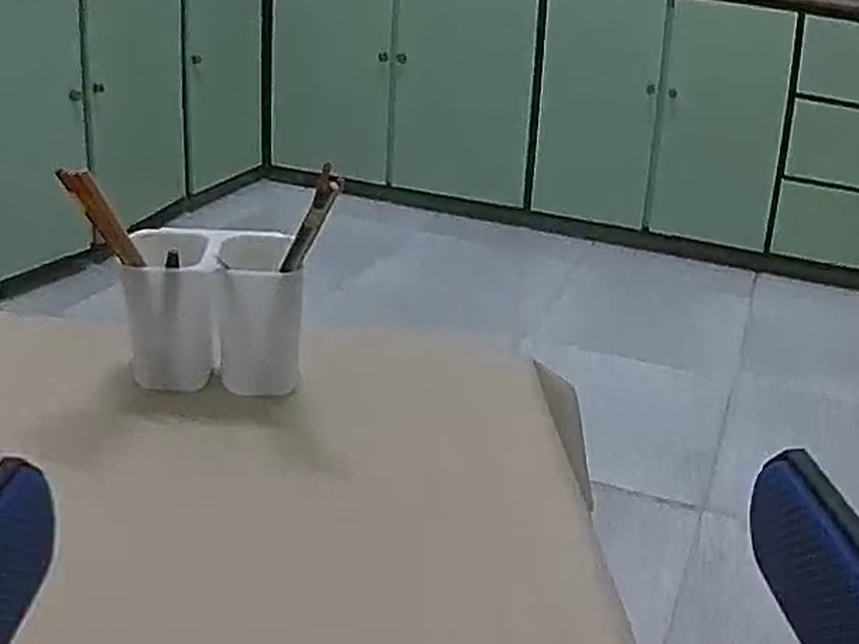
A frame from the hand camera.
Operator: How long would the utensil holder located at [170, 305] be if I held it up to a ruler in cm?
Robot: 13.6 centimeters
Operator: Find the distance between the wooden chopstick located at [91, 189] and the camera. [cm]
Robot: 60.9 centimeters
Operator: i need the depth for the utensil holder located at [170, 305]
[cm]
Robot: 67.6 centimeters
